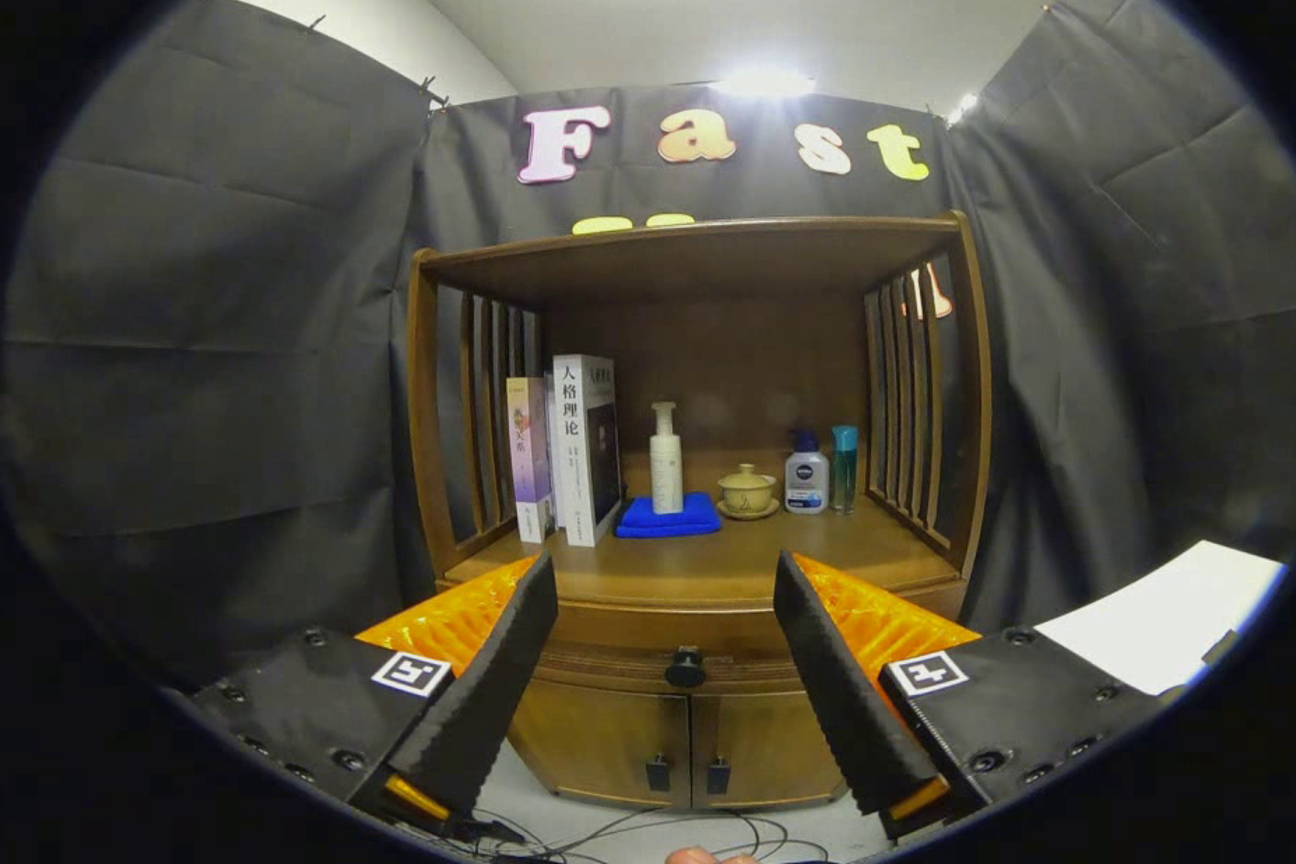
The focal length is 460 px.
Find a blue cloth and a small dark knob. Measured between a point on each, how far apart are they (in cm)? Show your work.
Blue cloth: at (698, 519), depth ~ 56.7 cm
Small dark knob: at (685, 673), depth ~ 31.1 cm
Difference in the image plane ~ 8.0 cm
Depth difference = 56.7 - 31.1 = 25.6 cm
Total distance = sqrt(difference in the image plane**2 + depth difference**2) = sqrt(8.0**2 + 25.6**2) = 26.8 cm
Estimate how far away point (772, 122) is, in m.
1.335
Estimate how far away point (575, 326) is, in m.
0.753
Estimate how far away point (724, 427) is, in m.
0.722
